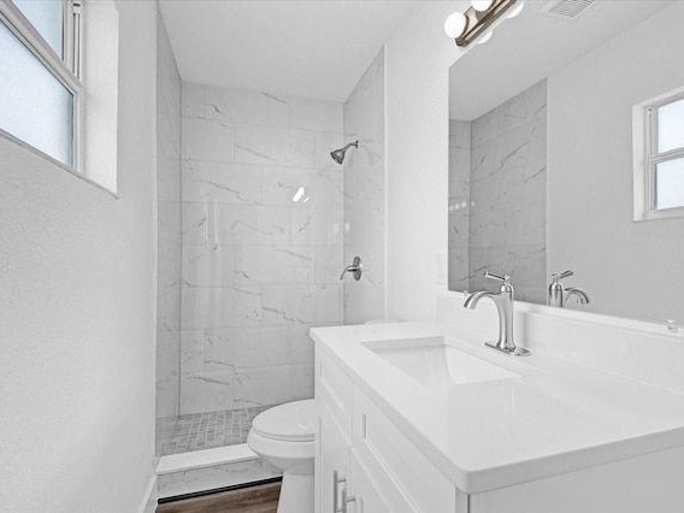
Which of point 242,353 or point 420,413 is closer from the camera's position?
point 420,413

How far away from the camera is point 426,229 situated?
1817 mm

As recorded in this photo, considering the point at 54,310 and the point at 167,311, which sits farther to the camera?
the point at 167,311

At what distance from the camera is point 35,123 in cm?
98

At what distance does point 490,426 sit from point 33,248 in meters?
0.91

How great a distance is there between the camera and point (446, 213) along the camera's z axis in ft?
5.42

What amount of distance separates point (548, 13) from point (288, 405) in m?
2.01

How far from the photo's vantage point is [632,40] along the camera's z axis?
91 cm

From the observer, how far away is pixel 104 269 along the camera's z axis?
47.4 inches

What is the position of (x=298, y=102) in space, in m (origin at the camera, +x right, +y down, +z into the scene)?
(-0.34, -1.20, 3.10)

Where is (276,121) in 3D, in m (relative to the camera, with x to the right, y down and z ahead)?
(-0.50, -1.04, 3.05)

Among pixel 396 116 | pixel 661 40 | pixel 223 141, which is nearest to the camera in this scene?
pixel 661 40

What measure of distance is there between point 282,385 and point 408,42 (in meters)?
2.44

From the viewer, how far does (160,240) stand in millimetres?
2089

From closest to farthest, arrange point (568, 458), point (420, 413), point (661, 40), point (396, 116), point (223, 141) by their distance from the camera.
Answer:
point (568, 458) → point (420, 413) → point (661, 40) → point (396, 116) → point (223, 141)

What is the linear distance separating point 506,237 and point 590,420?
76 cm

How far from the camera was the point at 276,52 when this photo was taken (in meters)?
2.48

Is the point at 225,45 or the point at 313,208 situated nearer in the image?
the point at 225,45

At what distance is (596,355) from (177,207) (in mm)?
2532

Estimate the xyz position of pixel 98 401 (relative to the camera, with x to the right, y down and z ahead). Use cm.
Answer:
(-69, 41, 114)

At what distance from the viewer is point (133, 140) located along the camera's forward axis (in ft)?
5.01

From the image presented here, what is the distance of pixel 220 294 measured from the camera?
2906mm

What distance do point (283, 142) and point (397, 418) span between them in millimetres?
2682
